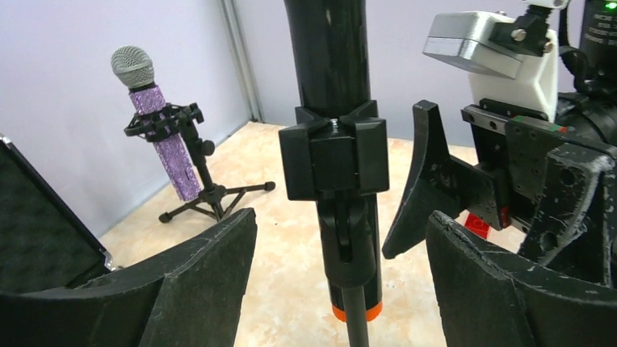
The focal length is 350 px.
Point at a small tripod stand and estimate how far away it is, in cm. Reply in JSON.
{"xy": [176, 122], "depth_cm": 46.5}
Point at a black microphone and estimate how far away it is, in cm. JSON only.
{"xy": [335, 153], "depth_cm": 14.1}
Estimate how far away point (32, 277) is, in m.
0.416
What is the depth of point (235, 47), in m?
0.835
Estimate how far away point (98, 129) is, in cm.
58.3
